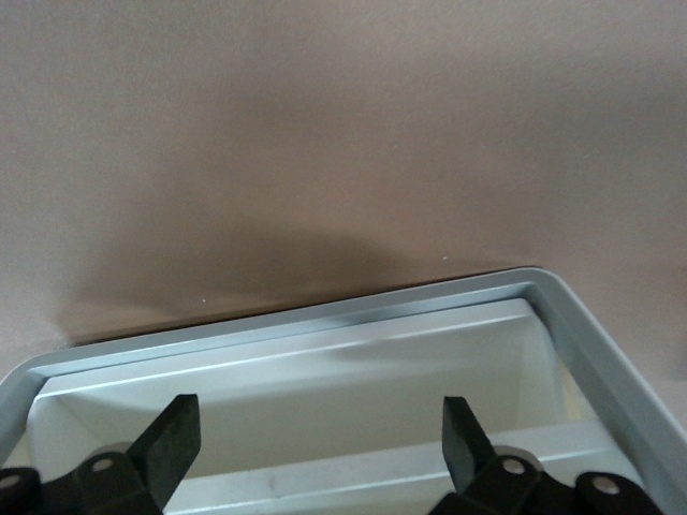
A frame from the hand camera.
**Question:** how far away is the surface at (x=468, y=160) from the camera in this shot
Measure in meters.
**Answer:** 0.17 m

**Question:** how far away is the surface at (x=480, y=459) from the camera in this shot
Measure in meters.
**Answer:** 0.11 m

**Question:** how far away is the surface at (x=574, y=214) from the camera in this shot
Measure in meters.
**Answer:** 0.19 m

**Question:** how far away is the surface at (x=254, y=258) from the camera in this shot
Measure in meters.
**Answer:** 0.20 m

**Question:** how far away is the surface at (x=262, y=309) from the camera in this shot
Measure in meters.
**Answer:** 0.22 m

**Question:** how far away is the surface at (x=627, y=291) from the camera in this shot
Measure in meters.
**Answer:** 0.22 m

